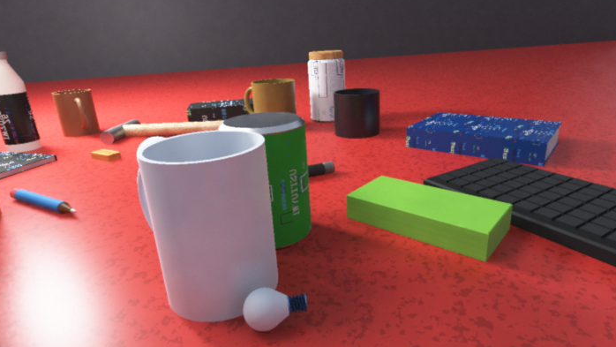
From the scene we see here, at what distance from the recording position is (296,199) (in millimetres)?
321

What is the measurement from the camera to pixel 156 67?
2535 millimetres

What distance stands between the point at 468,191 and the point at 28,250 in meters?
0.434

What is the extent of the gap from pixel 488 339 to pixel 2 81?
0.833 meters

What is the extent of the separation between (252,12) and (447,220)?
260.1cm

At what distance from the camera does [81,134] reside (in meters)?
0.815

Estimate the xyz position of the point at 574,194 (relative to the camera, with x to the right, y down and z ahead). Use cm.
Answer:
(26.0, 2.1, 36.0)

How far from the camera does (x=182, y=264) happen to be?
9.45 inches

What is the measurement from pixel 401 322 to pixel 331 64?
1.990ft

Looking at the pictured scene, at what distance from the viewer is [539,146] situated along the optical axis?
47.9 cm

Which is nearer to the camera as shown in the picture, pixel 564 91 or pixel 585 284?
pixel 585 284

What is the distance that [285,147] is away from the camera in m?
0.301

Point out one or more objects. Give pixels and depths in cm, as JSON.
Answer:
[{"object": "hammer", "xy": [155, 130], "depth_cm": 76.1}, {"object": "block", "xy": [106, 155], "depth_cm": 62.0}, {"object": "mug", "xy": [272, 96], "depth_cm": 72.5}]

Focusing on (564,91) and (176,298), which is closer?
(176,298)

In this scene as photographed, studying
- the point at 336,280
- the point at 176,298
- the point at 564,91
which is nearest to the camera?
the point at 176,298

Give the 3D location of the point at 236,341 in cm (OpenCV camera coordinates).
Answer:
(-4.4, 10.3, 23.5)

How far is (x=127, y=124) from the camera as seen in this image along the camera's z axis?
0.788m

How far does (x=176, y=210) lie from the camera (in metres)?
0.226
